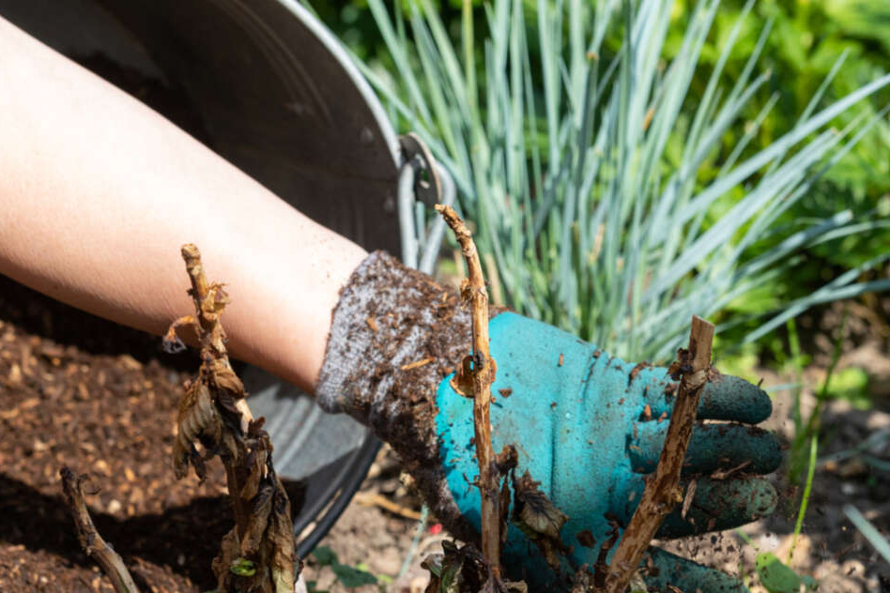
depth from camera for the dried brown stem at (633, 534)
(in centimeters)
63.4 cm
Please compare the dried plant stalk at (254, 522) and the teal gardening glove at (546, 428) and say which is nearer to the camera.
The dried plant stalk
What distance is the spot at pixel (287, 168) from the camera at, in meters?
1.000 m
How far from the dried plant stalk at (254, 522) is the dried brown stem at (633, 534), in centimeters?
13.8 cm
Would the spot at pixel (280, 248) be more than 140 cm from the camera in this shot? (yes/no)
No
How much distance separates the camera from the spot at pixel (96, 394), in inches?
38.7 in
